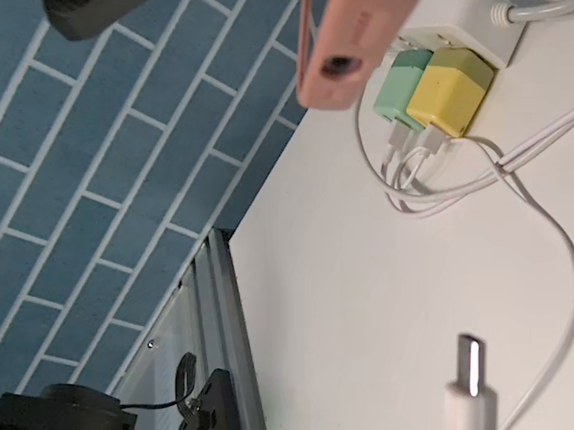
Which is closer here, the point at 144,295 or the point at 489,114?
the point at 489,114

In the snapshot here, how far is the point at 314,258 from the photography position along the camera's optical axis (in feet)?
1.44

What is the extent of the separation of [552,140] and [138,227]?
466 mm

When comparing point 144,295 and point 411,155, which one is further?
point 144,295

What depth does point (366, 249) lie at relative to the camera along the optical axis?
0.38 m

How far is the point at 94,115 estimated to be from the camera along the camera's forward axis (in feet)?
1.91

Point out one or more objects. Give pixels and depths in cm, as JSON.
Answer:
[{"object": "white plug", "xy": [468, 426], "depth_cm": 8.1}]

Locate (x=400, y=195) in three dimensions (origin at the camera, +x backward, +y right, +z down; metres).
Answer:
(-0.350, 0.072, -0.011)

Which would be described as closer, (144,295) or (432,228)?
(432,228)

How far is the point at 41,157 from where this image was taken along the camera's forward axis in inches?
23.39

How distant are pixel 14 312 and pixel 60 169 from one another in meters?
0.15

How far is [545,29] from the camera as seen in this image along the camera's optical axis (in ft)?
0.97

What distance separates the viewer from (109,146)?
59.8 cm

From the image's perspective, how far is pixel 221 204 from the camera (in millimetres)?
640

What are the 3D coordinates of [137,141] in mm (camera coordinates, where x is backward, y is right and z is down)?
(-598, -128, -65)

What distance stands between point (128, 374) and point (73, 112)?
0.27 m

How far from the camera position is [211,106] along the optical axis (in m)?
0.59

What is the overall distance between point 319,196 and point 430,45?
165mm
